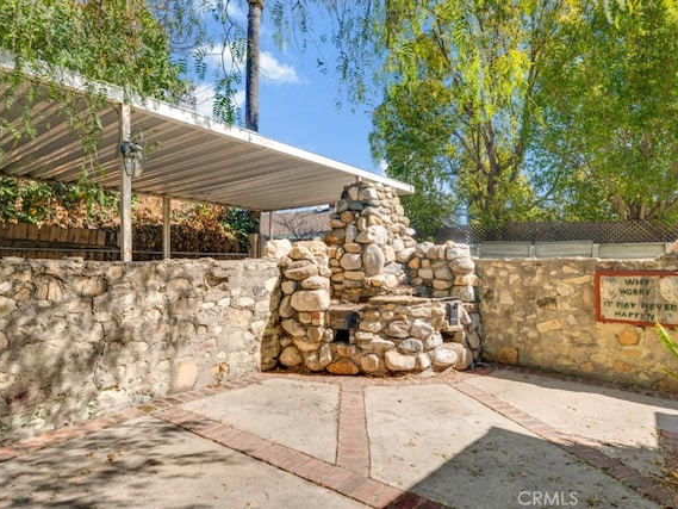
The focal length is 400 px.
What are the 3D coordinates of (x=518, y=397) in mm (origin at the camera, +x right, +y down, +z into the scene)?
(1799, 1428, 3969)

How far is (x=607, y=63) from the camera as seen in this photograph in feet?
30.7

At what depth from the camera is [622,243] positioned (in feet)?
30.8

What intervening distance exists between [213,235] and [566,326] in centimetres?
869

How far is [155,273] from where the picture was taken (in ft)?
12.3

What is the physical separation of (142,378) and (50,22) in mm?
2779

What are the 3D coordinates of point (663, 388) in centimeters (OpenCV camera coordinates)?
(352, 145, 425)

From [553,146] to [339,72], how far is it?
32.6 ft

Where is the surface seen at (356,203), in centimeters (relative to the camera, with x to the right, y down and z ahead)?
(26, -72, 567)

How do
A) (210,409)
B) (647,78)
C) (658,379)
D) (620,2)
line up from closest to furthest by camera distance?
(620,2), (210,409), (658,379), (647,78)

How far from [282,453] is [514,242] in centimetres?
1026

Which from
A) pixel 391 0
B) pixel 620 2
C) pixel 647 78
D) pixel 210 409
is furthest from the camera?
pixel 647 78

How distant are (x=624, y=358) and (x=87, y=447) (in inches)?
205

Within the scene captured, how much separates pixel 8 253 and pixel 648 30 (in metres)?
13.8

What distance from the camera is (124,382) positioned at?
3547mm

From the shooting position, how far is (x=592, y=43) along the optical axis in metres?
9.58

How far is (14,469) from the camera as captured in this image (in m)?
2.58

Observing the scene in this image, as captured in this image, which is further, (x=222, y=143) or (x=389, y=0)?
(x=222, y=143)

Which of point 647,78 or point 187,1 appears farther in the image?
point 647,78

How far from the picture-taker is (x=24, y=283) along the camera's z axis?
9.81 ft

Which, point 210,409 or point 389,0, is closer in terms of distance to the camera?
point 389,0

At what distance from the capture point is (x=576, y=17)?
33.8ft

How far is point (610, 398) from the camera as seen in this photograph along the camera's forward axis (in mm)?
3973
